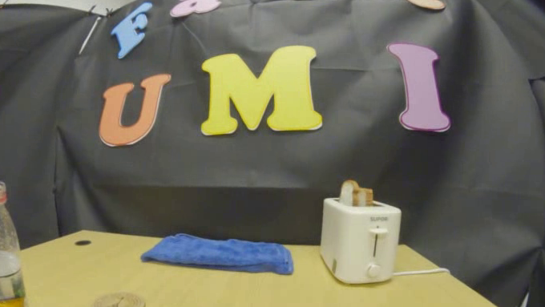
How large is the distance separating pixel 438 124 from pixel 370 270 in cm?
47.5

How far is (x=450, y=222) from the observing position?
571 millimetres

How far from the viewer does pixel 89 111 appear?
0.90 metres

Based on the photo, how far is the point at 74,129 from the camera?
0.86 meters

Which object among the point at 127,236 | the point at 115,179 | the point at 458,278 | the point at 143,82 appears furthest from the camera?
the point at 143,82

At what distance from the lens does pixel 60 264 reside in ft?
1.32

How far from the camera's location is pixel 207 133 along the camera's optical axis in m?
0.78

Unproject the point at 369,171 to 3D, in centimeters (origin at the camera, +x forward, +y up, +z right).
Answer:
(64.9, -4.2, 26.0)

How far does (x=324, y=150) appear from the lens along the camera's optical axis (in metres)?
0.68

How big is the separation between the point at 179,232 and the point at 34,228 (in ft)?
2.30

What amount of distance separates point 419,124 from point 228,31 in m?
0.71

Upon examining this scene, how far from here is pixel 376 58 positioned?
0.67m

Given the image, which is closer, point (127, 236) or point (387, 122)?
point (387, 122)

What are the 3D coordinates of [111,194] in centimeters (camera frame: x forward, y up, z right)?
(79.3, -13.9, -59.0)

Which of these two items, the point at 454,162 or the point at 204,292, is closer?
the point at 204,292

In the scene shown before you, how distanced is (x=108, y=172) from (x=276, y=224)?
64.5 cm

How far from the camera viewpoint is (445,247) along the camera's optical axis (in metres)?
0.56
